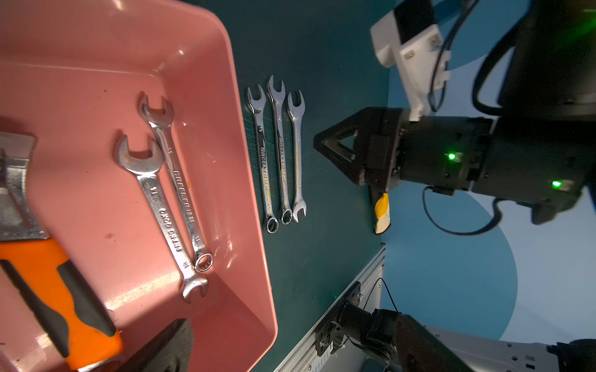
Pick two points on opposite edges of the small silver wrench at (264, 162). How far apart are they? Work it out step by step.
Real span ≈ 15.8 cm
Edge pixels: (256, 100), (274, 232)
Span in pixels = sqrt((274 - 256)^2 + (232 - 100)^2) = 133 px
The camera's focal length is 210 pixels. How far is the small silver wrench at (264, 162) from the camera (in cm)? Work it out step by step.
Depth = focal length * real span / span in pixels = 210 * 15.8 / 133 = 24.9 cm
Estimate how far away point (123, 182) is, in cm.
15.5
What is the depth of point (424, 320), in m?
0.685
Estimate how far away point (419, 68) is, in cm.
17.4
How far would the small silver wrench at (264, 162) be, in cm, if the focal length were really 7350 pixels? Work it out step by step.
Depth = focal length * real span / span in pixels = 7350 * 15.8 / 133 = 873.2 cm
